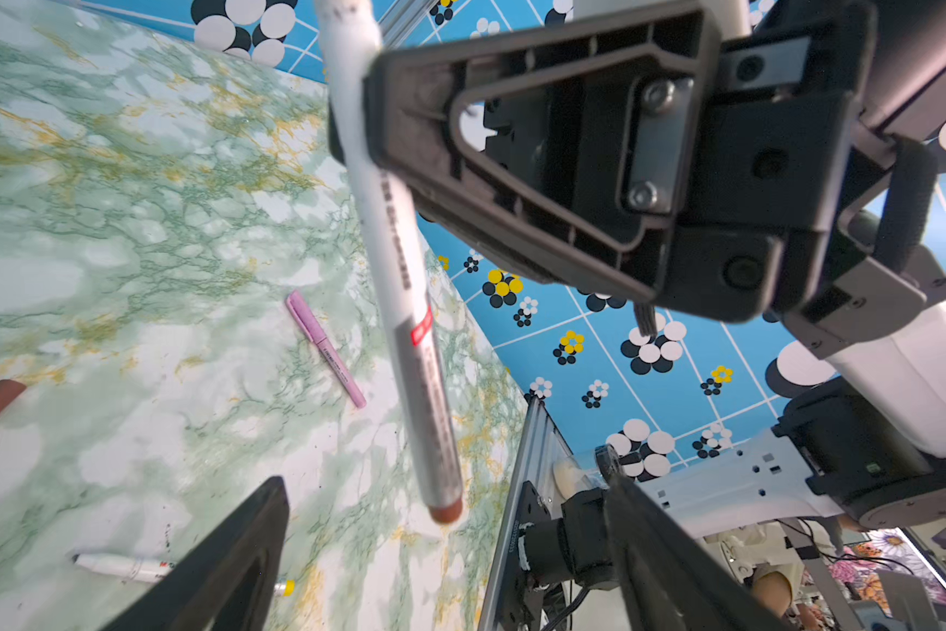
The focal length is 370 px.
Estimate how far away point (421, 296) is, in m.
0.07
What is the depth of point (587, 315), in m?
0.71
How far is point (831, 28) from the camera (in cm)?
7.8
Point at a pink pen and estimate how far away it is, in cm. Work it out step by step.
Position in the image: (300, 312)
Opposite edges: (290, 294), (361, 407)
Size in pixels = sqrt((361 - 290)^2 + (407 - 294)^2) = 133 px
Actual size ≈ 13.4 cm
Depth = focal length * actual size / size in pixels = 370 * 13.4 / 133 = 37.3 cm
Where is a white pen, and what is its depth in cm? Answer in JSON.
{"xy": [351, 40], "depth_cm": 5.4}
